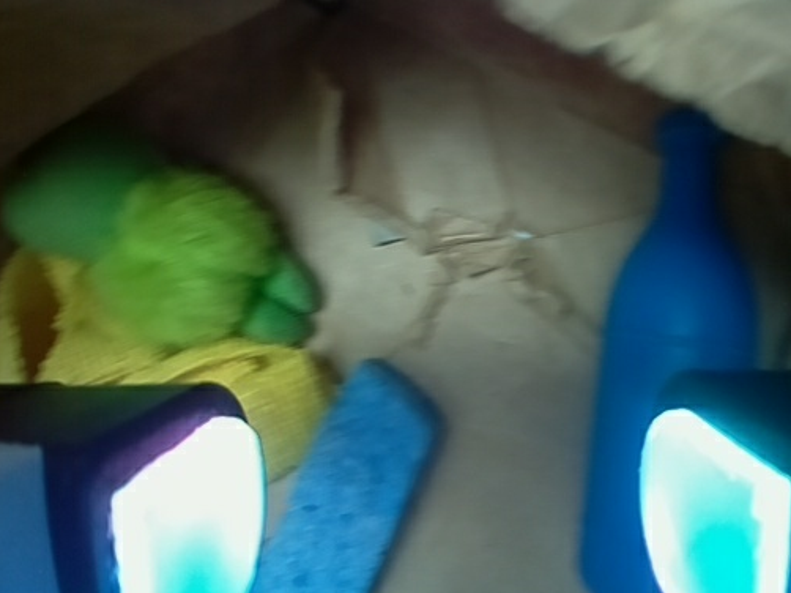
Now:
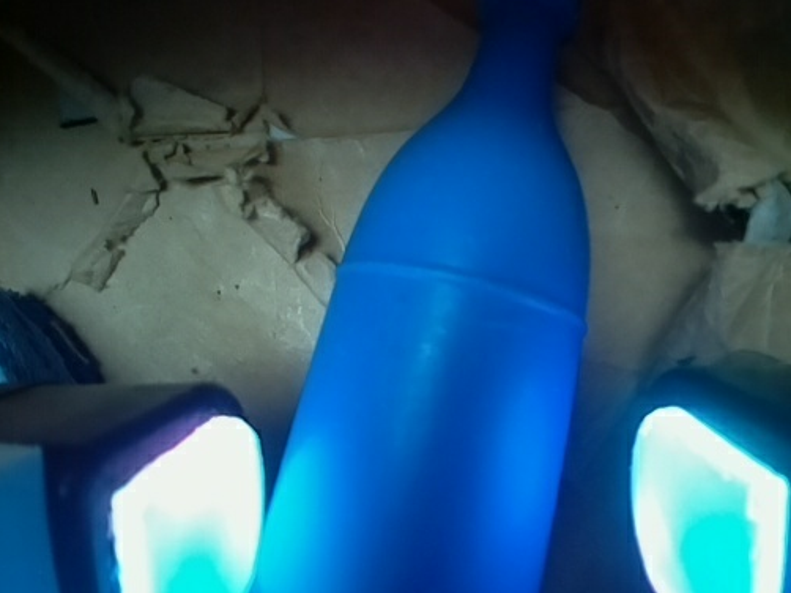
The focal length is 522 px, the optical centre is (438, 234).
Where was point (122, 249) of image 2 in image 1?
[434, 322]
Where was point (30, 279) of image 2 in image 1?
[372, 347]
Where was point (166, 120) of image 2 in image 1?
[449, 236]
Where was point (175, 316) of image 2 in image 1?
[476, 363]
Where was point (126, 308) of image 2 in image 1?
[443, 360]
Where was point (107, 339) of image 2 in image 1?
[433, 382]
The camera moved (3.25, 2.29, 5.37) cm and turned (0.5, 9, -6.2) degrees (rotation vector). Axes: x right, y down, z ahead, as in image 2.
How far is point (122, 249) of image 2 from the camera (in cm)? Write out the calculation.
Same point in image 1: (434, 322)
Lens distortion: too large to triangulate
Estimated depth ≈ 9.7 cm
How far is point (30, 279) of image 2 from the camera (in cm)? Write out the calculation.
Same point in image 1: (372, 347)
Lens distortion: too large to triangulate
Estimated depth ≈ 9.5 cm
